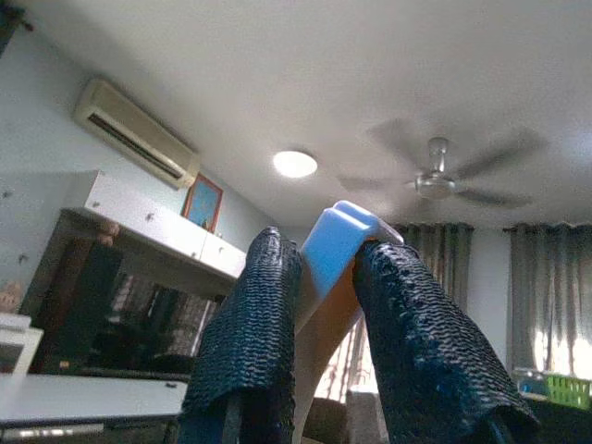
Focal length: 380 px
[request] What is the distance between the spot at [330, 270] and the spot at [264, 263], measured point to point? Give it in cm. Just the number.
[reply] 2.7
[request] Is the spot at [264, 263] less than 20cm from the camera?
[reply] yes
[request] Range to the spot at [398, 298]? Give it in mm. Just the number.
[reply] 67
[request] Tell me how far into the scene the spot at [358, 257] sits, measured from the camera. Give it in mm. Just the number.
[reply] 91
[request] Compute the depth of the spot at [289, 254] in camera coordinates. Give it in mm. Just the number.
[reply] 85
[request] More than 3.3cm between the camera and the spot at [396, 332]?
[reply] yes
